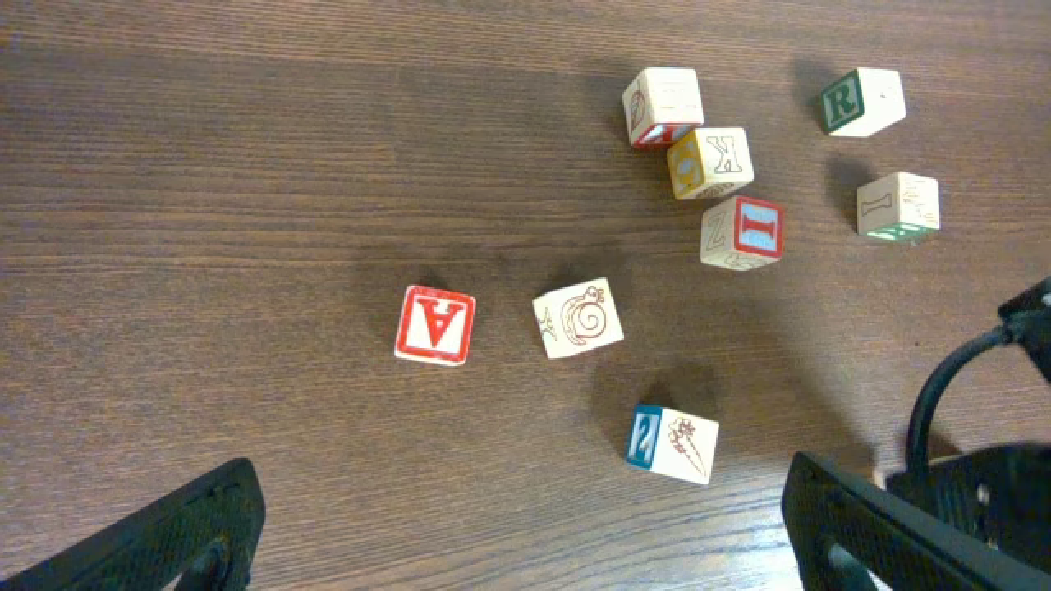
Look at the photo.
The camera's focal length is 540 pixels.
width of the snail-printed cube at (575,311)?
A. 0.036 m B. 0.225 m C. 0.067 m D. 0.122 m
A. 0.036 m
